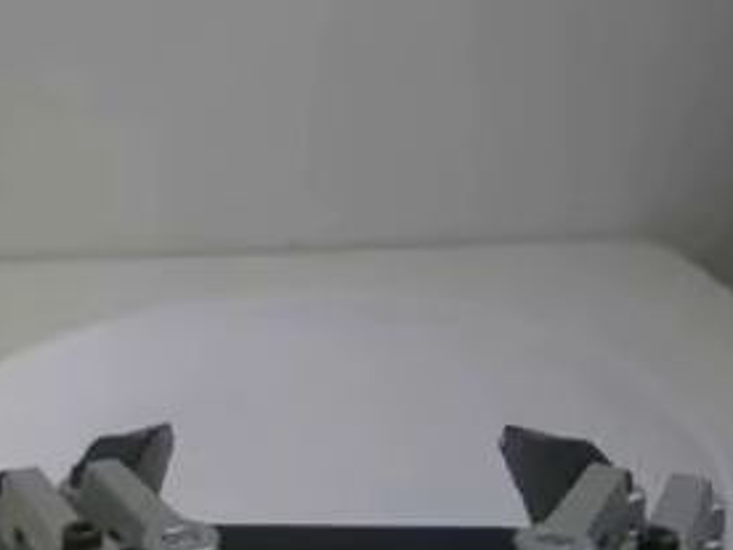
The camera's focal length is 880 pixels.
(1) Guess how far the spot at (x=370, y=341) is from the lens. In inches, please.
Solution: Close to 17.6 in.
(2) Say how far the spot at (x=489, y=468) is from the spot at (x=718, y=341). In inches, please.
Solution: Close to 8.2 in.
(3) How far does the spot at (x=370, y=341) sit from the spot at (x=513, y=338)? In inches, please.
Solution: Somewhere around 2.8 in.
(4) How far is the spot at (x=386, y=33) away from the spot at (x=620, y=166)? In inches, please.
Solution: Looks like 7.8 in.
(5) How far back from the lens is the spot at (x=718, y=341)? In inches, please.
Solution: Close to 19.6 in.
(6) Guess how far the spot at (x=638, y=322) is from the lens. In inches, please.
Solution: 20.6 in from the camera.
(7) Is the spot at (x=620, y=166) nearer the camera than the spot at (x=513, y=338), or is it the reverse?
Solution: The spot at (x=513, y=338) sits closer.
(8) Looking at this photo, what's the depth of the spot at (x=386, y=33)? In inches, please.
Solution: I'd estimate 23.8 in.
